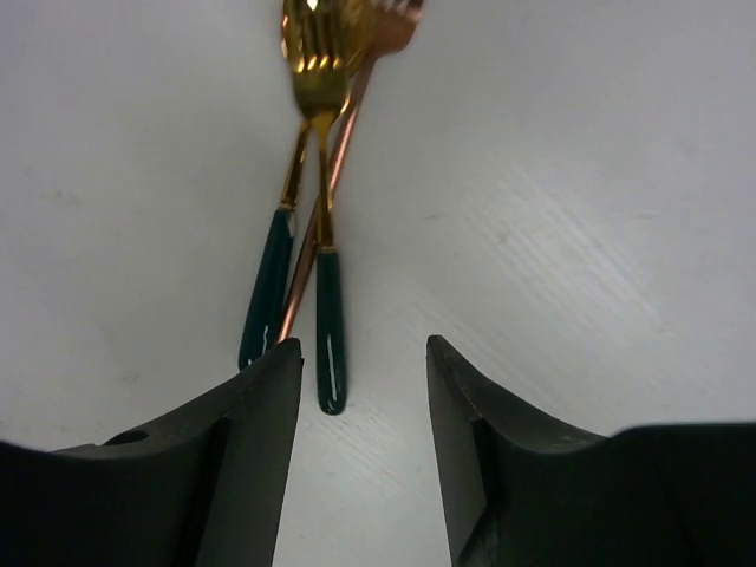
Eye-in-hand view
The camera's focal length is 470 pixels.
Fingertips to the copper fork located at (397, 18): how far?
The gap is 142 millimetres.

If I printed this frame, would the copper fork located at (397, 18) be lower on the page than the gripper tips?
No.

